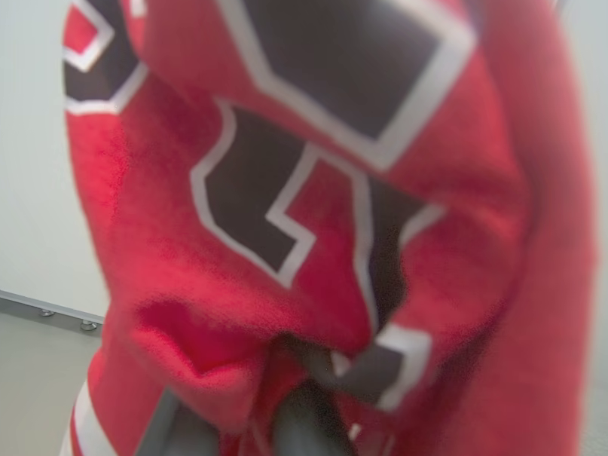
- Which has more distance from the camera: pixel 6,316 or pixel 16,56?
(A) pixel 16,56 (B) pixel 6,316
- (B) pixel 6,316
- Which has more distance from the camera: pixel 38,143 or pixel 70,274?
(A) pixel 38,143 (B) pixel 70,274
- (B) pixel 70,274
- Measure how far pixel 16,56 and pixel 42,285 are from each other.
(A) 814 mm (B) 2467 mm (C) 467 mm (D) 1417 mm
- (C) 467 mm
